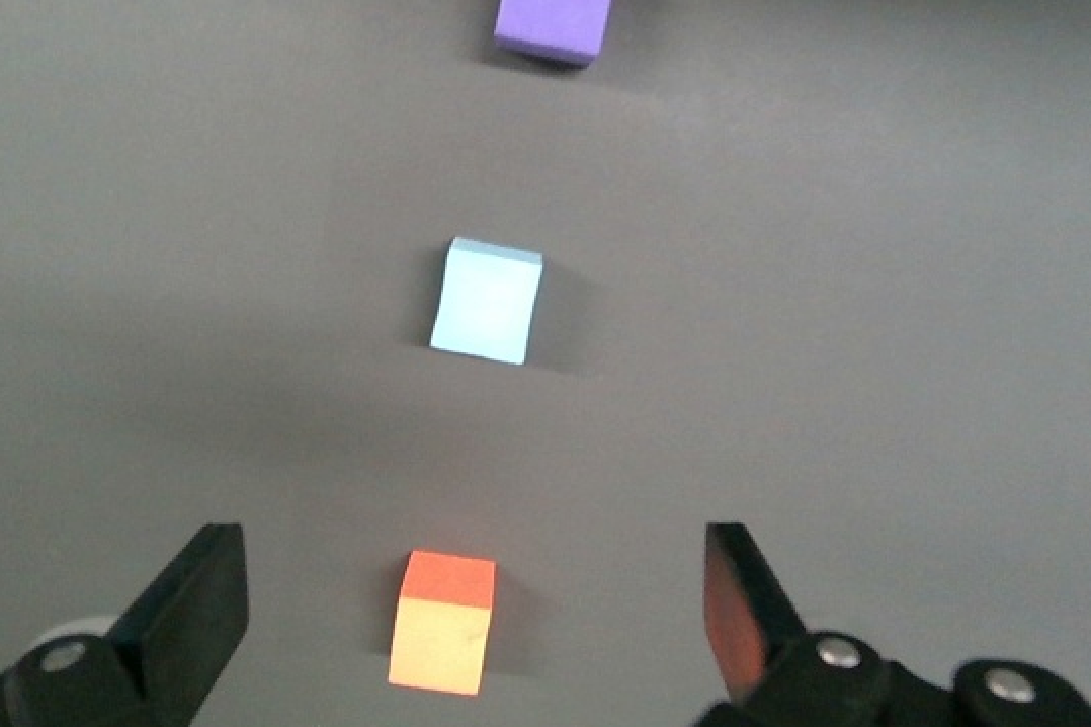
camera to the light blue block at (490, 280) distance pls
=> ~0.471 metres
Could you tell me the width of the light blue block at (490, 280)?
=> ~0.055 metres
